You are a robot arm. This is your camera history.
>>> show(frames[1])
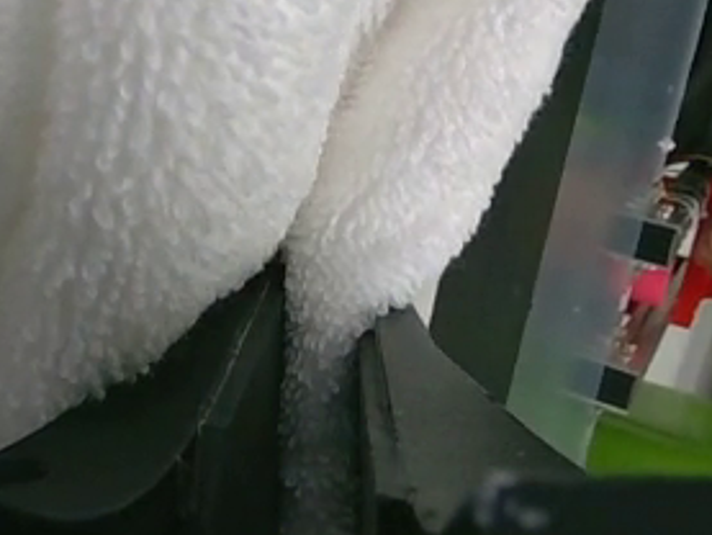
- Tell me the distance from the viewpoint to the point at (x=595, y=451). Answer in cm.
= 108.5
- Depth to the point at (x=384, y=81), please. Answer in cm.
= 12.0
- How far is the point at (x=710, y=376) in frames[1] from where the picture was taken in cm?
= 167.9
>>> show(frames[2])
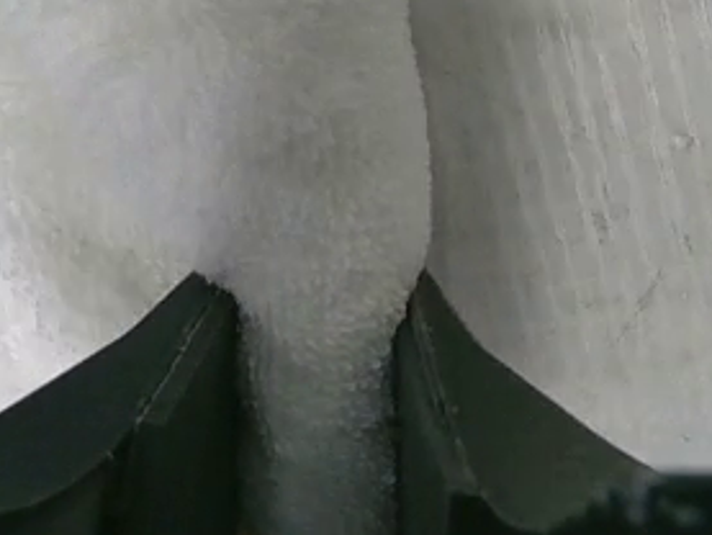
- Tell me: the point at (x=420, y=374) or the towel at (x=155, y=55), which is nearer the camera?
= point at (x=420, y=374)
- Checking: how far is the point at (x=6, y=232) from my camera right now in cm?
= 15.7
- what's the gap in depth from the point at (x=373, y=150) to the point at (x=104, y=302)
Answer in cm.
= 2.5
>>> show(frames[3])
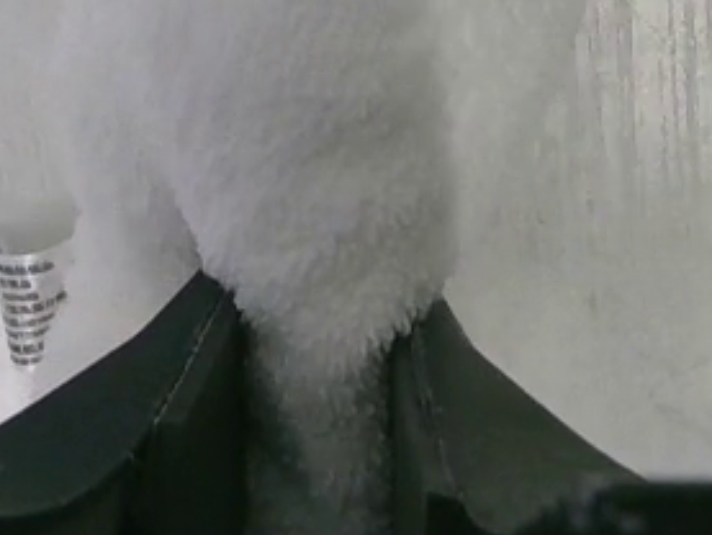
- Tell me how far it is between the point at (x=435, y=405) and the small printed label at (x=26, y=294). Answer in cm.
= 9.2
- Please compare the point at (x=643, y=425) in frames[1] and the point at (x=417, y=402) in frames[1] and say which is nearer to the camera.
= point at (x=417, y=402) in frames[1]
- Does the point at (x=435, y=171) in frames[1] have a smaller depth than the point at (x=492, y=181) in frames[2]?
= yes
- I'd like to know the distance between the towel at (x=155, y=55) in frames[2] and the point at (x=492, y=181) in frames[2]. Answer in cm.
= 5.3
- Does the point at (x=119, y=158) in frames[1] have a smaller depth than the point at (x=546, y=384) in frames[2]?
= yes
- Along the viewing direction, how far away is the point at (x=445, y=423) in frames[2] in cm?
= 8.9
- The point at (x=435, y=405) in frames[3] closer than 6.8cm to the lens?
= no
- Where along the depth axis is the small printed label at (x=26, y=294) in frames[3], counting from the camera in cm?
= 16.3
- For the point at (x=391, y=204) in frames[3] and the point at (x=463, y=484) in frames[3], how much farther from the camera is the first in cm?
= 4.3
